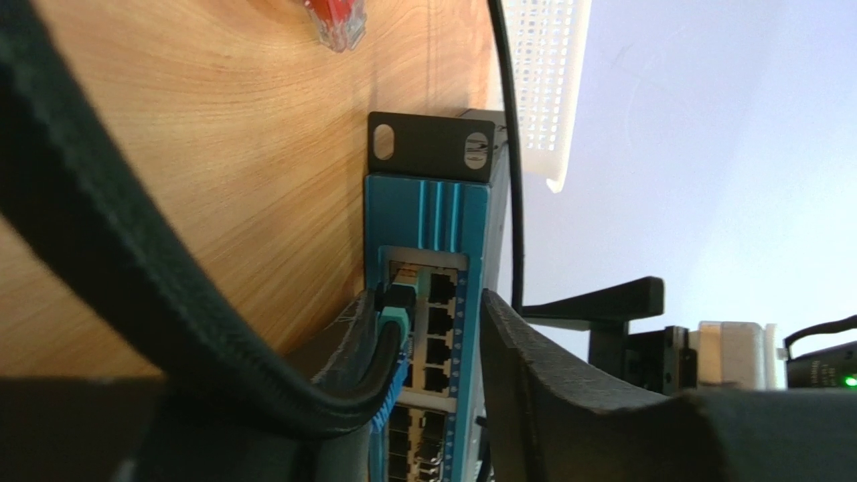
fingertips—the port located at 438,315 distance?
0.4 inches
